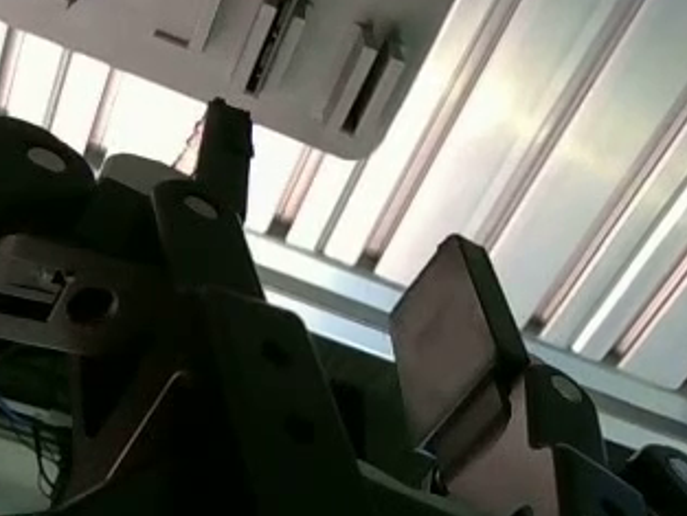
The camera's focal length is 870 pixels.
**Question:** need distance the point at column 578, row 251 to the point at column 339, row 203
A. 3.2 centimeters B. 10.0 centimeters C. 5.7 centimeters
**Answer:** B

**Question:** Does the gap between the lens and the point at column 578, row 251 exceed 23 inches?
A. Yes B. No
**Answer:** B

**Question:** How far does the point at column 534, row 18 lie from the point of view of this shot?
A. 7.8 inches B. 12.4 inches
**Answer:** B

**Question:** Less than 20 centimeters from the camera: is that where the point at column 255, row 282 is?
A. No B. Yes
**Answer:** B

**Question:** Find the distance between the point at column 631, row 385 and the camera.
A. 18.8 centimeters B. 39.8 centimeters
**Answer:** B

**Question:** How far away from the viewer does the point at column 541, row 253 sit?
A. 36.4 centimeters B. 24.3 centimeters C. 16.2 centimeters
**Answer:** A

